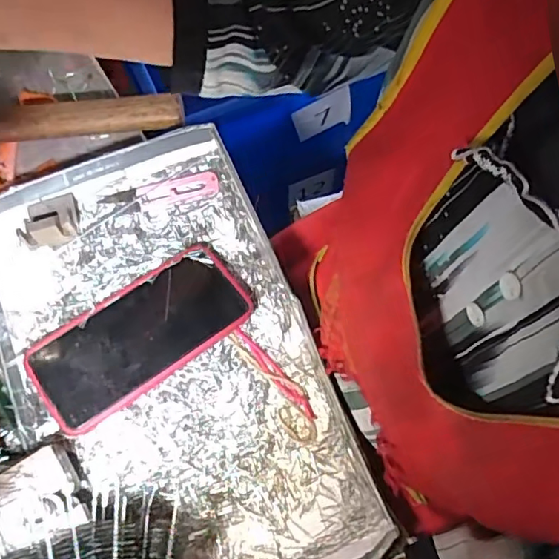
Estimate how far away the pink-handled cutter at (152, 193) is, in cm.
47.0
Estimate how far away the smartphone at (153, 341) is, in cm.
41.3
